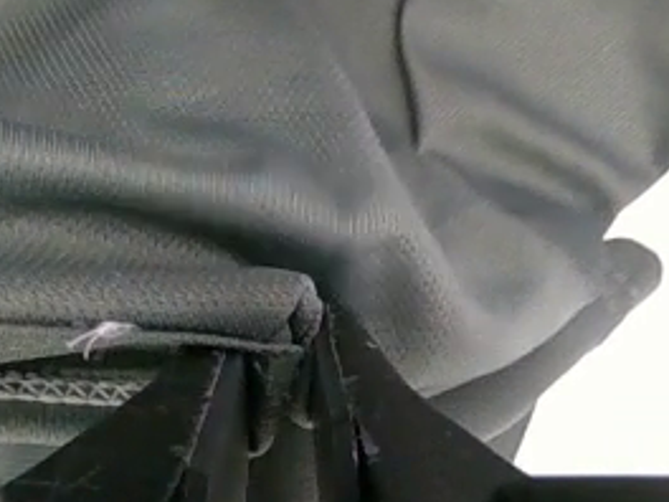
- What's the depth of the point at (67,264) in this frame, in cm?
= 15
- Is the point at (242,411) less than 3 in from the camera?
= Nope.
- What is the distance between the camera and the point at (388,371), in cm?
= 11
